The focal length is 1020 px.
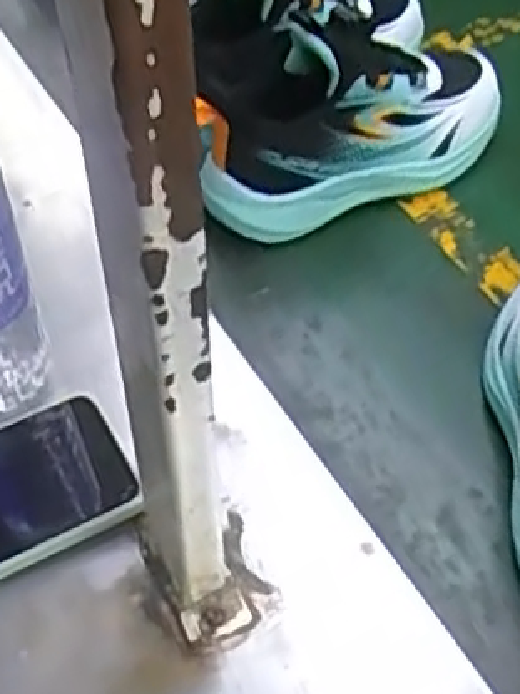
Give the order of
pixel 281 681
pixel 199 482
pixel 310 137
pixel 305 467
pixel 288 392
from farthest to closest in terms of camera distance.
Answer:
pixel 310 137 → pixel 288 392 → pixel 305 467 → pixel 281 681 → pixel 199 482

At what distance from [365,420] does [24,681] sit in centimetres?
22.3

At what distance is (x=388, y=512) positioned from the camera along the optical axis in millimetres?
502

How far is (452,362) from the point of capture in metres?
0.56

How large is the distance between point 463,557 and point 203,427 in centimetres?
19.1

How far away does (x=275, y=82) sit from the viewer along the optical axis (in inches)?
24.30

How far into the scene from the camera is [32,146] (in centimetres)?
76.5

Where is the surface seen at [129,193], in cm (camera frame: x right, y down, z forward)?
(-3.4, -4.0, 26.8)

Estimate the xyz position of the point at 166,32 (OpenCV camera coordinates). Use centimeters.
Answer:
(-2.1, -7.1, 23.6)

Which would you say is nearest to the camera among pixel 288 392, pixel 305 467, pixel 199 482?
pixel 199 482

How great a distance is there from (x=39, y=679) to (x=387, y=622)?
0.498 ft

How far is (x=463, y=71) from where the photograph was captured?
0.65m

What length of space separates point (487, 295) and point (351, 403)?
11.5 cm

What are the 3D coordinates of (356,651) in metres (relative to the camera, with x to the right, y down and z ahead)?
(0.042, 0.131, 0.432)

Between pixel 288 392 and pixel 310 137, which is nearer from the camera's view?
pixel 288 392

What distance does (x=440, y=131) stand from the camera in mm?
636

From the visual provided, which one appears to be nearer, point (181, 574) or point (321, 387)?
point (181, 574)

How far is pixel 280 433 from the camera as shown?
502 millimetres

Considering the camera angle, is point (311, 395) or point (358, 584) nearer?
point (358, 584)

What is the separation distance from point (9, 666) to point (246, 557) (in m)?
0.12

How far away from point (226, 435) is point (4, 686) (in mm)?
161

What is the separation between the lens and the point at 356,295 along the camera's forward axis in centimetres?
60.1

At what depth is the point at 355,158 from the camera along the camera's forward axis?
611 mm
